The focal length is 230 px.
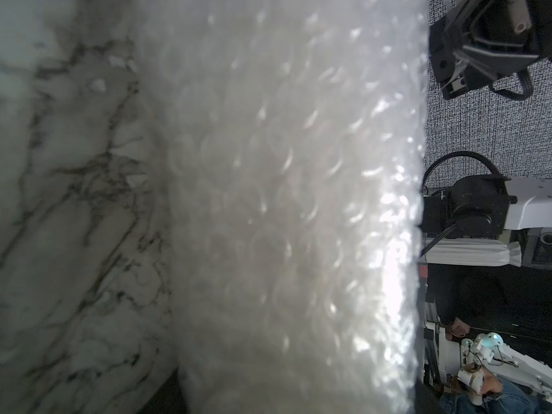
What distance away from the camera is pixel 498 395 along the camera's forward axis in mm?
369

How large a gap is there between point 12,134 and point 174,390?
0.236 feet

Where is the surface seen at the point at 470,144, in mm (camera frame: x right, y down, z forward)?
(492, -147, 564)

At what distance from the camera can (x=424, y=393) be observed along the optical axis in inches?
3.05

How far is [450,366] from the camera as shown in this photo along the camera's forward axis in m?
0.424

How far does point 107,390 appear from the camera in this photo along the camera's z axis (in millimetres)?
64

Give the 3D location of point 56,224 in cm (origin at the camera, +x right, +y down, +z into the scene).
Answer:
(-5.1, 0.4, 5.6)

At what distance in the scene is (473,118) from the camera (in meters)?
0.525

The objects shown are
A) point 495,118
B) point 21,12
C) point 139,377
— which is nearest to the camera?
point 21,12

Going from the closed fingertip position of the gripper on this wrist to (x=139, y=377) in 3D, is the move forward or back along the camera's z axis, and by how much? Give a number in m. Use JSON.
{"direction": "back", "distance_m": 0.021}

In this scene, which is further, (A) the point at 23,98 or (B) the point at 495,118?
(B) the point at 495,118

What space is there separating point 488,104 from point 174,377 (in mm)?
711

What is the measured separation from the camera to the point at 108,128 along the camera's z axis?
0.210 feet

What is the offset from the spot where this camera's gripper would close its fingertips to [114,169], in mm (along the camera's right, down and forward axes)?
(-49, -61, -29)

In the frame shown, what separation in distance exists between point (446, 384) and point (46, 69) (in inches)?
5.17

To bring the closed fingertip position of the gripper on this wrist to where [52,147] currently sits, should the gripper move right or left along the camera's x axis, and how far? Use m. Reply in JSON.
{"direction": "left", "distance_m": 0.055}

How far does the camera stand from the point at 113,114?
0.214 feet

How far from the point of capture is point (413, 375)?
6.9cm

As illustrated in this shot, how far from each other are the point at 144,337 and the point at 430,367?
0.311 ft

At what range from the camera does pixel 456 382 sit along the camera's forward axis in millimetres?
65

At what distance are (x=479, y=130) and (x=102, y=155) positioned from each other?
73.3 cm

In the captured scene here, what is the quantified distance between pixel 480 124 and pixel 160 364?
72.8 centimetres

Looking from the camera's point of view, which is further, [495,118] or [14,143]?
[495,118]

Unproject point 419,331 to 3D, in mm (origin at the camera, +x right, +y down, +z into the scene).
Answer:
(290, 235, 453)

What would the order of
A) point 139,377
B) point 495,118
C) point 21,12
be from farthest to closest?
point 495,118, point 139,377, point 21,12

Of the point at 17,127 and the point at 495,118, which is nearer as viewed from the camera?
the point at 17,127

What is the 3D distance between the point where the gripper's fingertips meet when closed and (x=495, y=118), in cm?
69.3
